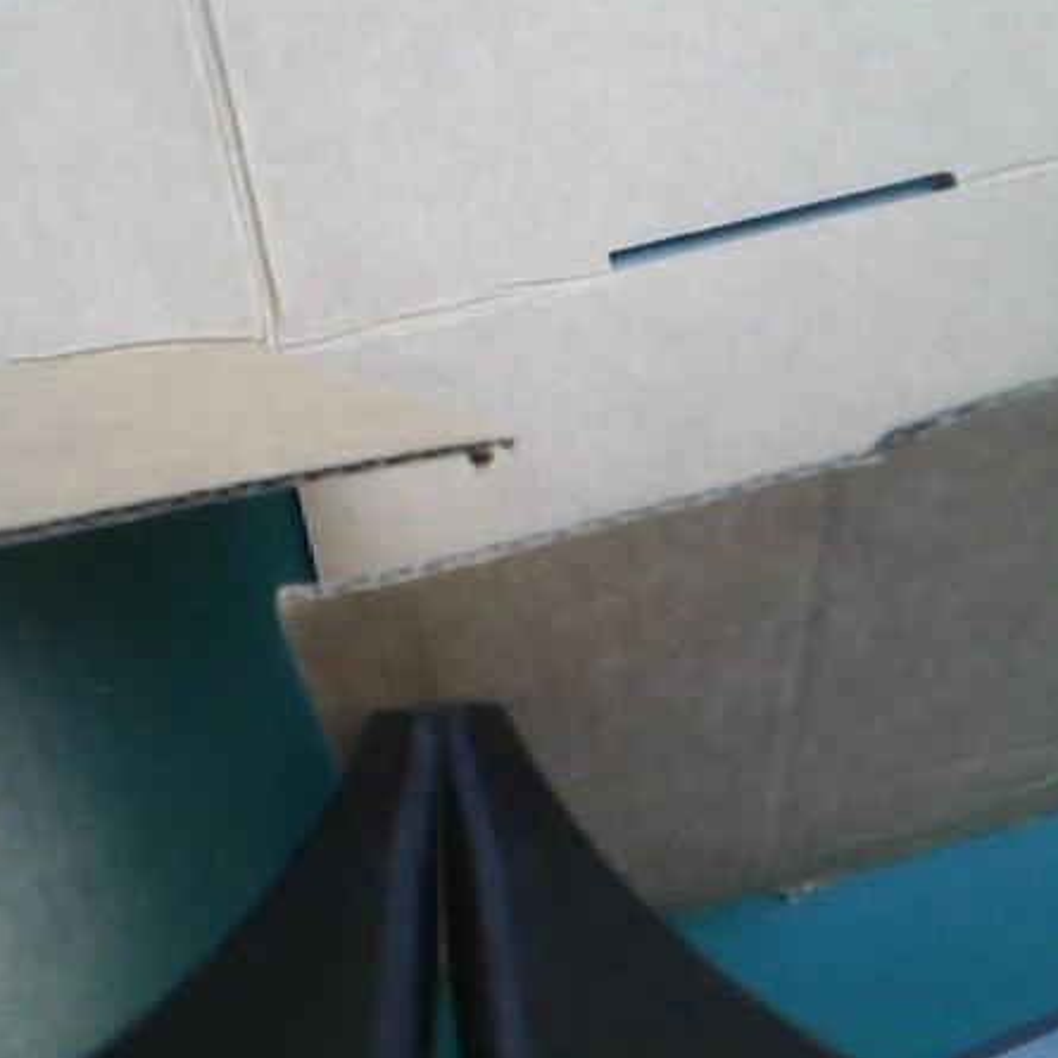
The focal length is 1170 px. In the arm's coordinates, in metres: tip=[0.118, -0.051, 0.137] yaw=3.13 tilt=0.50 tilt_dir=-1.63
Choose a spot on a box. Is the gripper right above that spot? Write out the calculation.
Box: pixel (747, 117)
Going straight down, the gripper lands at: (432, 748)
Offset right in the picture ≈ 0.054 m
Offset up in the picture ≈ 0.098 m
Picture right, in the arm's axes = (cos(yaw), sin(yaw)) = (cos(3.13), sin(3.13)) = (-1.000, 0.012)
Picture up, in the arm's axes = (-sin(yaw), cos(yaw)) = (-0.012, -1.000)
Move = offset right × picture right + offset up × picture up = 0.054 × (-1.000, 0.012) + 0.098 × (-0.012, -1.000) = (-0.055, -0.097) m
Target = tip + move = (0.118, -0.051) + (-0.055, -0.097) = (0.063, -0.148) m
Length of the move = √((-0.055)² + (-0.097)²) = 0.112 m
Lined up (within 0.02 m)? 0.112 ≥ 0.02, so no
